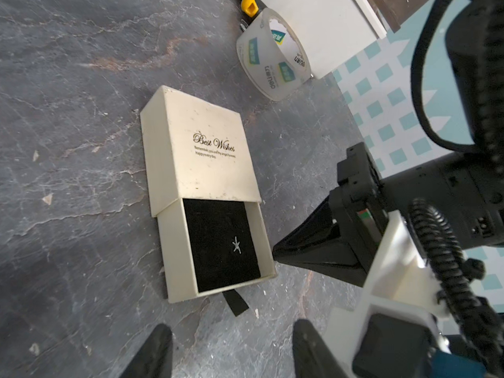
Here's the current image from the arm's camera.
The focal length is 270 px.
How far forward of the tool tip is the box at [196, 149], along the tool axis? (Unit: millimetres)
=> About 114 millimetres
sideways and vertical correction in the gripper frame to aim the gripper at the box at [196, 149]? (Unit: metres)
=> Left by 0.024 metres, up by 0.026 metres
